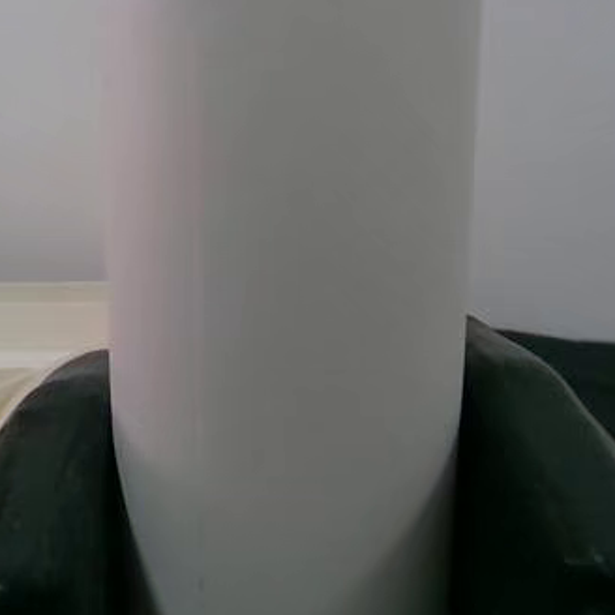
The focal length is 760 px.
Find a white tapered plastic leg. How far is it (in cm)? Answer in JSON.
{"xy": [293, 8], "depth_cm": 5.7}
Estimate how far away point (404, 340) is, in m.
0.063
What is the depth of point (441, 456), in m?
0.067
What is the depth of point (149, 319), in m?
0.065
